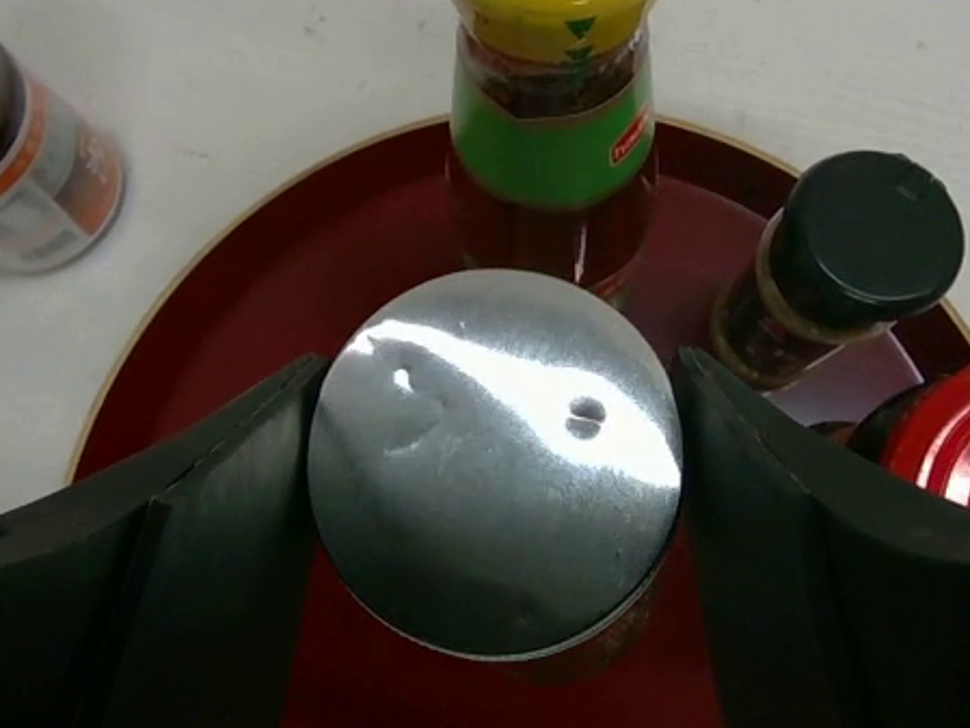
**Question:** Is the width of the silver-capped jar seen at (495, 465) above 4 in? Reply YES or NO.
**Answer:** NO.

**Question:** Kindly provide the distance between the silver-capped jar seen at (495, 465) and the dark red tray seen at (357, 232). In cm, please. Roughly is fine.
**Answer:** roughly 19 cm

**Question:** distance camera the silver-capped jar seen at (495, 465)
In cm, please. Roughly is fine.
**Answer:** It's 13 cm away.

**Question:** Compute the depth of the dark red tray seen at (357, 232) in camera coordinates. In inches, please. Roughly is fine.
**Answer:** 12 in, roughly.

